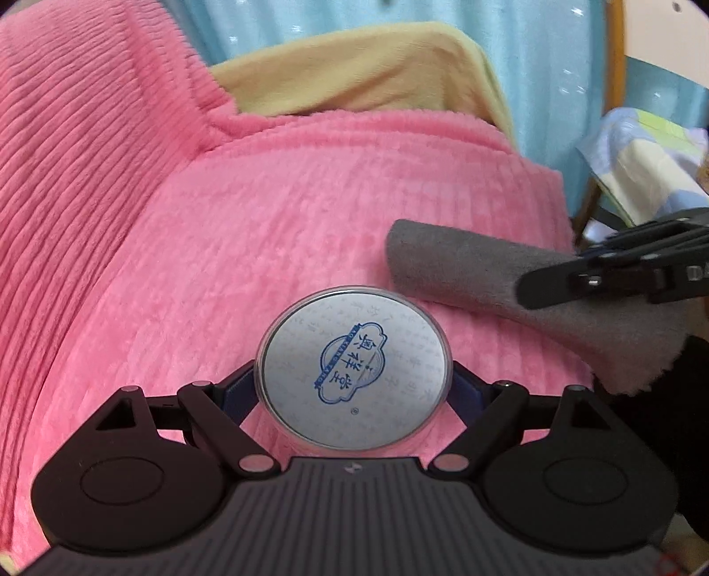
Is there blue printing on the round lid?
Yes, there is.
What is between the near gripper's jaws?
A round container with a whitish-grey top is between the jaws.
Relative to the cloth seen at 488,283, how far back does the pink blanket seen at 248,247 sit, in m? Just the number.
0.165
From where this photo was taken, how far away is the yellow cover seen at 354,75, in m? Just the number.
0.471
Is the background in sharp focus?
No, the background looks soft and slightly blurry.
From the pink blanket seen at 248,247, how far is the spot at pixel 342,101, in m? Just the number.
0.351
